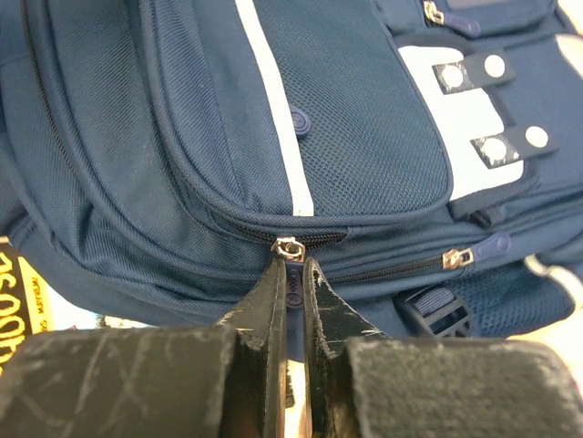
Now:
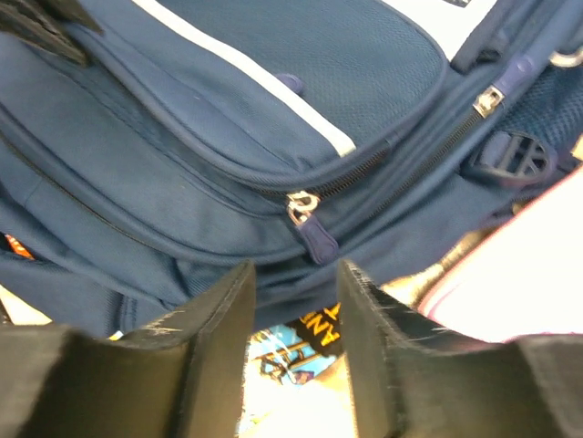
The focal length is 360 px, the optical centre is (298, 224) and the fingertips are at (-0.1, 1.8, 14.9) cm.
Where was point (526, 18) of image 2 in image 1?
[528, 212]
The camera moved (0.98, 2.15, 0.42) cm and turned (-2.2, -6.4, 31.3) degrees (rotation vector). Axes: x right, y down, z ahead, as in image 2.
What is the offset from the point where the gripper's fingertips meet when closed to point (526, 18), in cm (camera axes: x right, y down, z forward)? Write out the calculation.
Same point in image 1: (528, 212)
Lens distortion: small
Corrected for the turn = (528, 212) rotated by (2.2, 6.4, -31.3) degrees = (541, 58)
Disparity in y = 58 - 18 = 40 px
Pixels from centre = 58 - 224 = -166 px
Depth = (focal length · move down - pixels from centre · move ahead) / disparity = (360 · 2.15 - (-166) · 0.42) / 40 = (774 - (-69.72)) / 40 = 843.72 / 40 = 21.1 cm
Right of the camera ≈ 13.6 cm
Down from the camera ≈ -12.3 cm
Offset = (right, down, depth) - fingertips = (13.6, -12.3, 21.1) - (-0.1, 1.8, 14.9) = (13.7, -14.1, 6.2) cm
Between the fingers? no
